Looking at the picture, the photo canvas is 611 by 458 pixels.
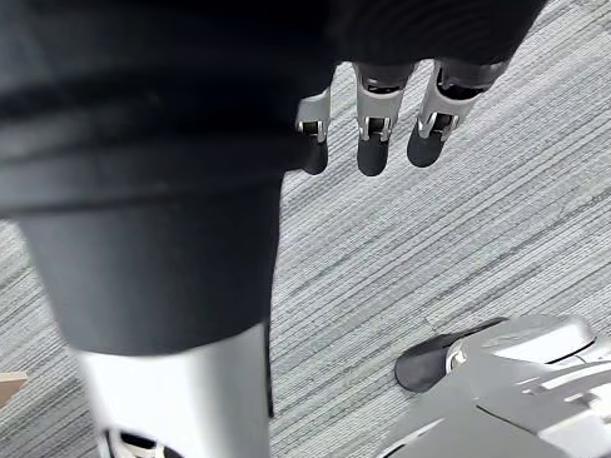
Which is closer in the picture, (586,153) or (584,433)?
(584,433)

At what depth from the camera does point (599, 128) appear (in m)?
0.564

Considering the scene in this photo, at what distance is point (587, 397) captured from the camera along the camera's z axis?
115 millimetres

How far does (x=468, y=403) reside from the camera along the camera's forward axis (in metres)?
0.170

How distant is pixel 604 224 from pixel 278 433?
59.6cm

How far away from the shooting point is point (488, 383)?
0.619ft

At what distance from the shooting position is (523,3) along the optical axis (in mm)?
63

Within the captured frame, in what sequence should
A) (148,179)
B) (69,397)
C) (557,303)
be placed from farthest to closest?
(69,397) > (557,303) > (148,179)

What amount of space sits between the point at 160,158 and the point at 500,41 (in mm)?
69

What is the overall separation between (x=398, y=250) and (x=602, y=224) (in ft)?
0.973

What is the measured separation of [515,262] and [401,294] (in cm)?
17.7

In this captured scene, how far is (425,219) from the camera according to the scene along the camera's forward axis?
605 millimetres

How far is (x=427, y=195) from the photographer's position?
61.2 centimetres

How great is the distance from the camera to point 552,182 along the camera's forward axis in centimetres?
56.6

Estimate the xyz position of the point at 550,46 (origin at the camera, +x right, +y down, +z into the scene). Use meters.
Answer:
(0.399, -0.297, 0.613)

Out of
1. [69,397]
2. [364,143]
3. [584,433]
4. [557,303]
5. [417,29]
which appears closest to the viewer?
[417,29]

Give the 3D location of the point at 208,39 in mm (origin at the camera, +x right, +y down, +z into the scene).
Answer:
(-11, -21, 44)

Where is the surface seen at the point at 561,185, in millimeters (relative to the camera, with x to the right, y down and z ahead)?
(390, -65, 561)

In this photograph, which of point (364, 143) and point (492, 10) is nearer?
point (492, 10)

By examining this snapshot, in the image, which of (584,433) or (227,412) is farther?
(584,433)

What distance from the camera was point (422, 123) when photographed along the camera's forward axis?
0.164 meters

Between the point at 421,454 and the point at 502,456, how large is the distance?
0.098 feet

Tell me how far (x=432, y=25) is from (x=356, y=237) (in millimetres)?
572
